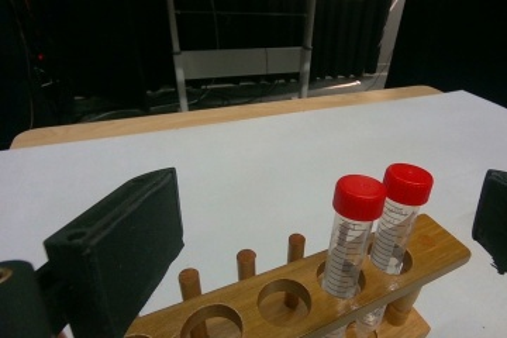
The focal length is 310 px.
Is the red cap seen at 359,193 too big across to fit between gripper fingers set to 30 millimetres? No.
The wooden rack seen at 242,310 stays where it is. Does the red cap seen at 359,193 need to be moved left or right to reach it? Left.
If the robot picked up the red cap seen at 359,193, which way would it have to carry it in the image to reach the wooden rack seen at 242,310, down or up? Down.
